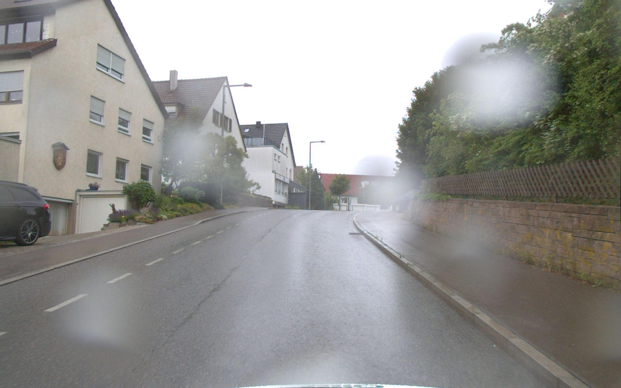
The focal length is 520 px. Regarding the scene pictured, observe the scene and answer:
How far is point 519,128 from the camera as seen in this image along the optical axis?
44.9 feet

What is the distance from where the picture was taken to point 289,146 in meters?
72.1

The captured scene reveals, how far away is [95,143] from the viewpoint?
2674 centimetres

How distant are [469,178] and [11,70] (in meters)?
20.0

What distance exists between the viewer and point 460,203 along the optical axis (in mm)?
15869

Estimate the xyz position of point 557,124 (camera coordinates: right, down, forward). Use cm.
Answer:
(517, -134, 1116)

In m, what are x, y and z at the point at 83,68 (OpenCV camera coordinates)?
(-11.52, -5.79, 25.91)

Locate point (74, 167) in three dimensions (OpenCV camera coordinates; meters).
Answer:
(-11.63, -1.07, 25.24)

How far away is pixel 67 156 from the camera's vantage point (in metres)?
24.7

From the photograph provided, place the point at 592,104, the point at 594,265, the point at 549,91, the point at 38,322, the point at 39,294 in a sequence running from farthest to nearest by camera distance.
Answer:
the point at 549,91
the point at 592,104
the point at 594,265
the point at 39,294
the point at 38,322

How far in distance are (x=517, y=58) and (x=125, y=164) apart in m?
23.6

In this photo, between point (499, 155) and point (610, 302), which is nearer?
point (610, 302)

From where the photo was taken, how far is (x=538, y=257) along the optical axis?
10262mm

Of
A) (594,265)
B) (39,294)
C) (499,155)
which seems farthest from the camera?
(499,155)

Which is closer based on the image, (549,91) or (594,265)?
(594,265)

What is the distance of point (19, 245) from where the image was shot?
13.8m

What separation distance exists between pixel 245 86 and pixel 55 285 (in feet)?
92.7

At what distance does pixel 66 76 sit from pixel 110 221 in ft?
22.5

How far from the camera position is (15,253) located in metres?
11.3

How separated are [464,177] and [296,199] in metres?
49.0

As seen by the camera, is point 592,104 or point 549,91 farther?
point 549,91

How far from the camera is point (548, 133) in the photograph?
1147cm

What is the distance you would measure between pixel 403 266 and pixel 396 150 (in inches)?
1166
